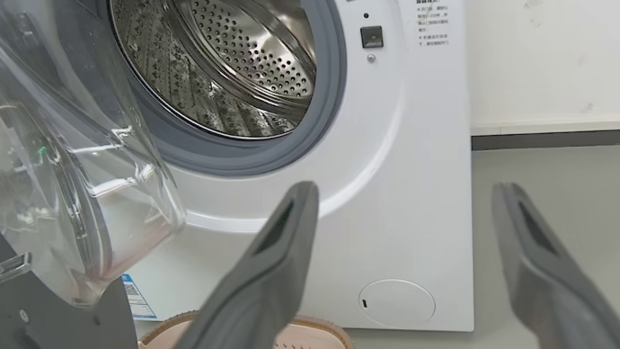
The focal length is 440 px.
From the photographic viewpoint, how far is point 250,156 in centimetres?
60.1

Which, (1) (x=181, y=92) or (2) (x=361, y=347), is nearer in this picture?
(2) (x=361, y=347)

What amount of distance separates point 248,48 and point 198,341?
904 mm

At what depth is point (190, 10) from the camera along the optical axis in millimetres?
919

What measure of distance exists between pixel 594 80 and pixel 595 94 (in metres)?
0.04

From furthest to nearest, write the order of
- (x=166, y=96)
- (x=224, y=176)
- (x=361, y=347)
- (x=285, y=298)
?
(x=166, y=96) > (x=361, y=347) > (x=224, y=176) > (x=285, y=298)

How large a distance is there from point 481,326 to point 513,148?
0.57 metres

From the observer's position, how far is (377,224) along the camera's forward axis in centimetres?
57.5

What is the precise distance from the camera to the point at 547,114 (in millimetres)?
1013

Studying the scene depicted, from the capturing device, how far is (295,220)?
0.330 feet

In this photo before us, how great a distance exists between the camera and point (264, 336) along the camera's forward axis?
0.273 feet

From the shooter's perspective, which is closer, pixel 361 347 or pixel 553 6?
pixel 361 347

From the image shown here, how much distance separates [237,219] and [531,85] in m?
0.76

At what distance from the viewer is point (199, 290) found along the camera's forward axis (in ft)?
2.46

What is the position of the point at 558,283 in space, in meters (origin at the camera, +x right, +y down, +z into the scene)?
(0.044, 0.020, 0.074)

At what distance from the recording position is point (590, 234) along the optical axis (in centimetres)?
78.8

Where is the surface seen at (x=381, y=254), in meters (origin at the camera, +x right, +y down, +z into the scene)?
(0.097, 0.109, 0.604)

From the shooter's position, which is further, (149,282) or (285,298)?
(149,282)

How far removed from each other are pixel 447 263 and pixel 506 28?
2.060 ft

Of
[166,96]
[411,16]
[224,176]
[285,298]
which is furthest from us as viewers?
[166,96]

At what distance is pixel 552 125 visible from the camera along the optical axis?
101.8 centimetres

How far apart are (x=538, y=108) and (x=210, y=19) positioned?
76.8cm

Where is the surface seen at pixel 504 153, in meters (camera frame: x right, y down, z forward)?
(0.503, -0.056, 1.091)
